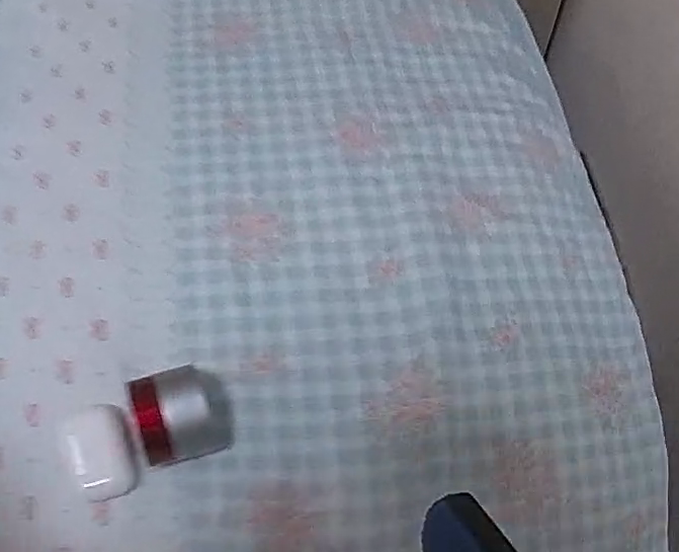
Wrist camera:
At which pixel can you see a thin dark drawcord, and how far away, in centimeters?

This image doesn't seem to have a thin dark drawcord in it.

